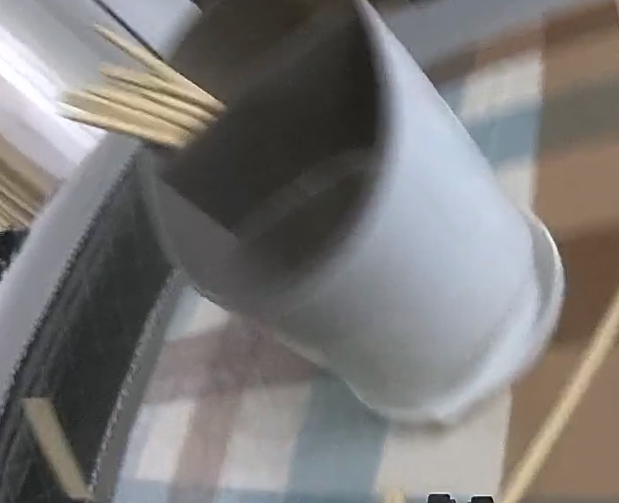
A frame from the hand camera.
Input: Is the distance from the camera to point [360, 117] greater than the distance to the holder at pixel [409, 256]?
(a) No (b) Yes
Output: b
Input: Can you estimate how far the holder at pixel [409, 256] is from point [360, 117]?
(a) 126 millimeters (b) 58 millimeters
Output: b
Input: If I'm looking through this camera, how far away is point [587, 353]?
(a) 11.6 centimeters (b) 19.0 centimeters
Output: b
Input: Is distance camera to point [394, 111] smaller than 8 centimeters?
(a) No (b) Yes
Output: a
